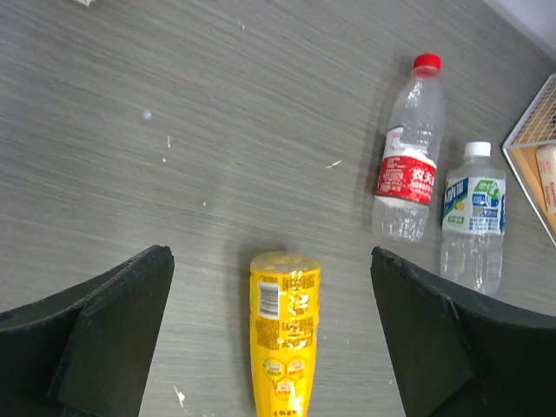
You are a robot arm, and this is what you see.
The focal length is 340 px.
Operator: What is the position of the yellow bottle expressed in the camera frame? Axes: x right, y down, z forward. Answer in cm.
Robot: 0.5, 6.1, 30.1
Operator: Give the 3D coordinates of the red label relative to the camera origin, in cm, with the axis convention x right, y down, z forward.
Robot: 14.2, -3.6, 37.9
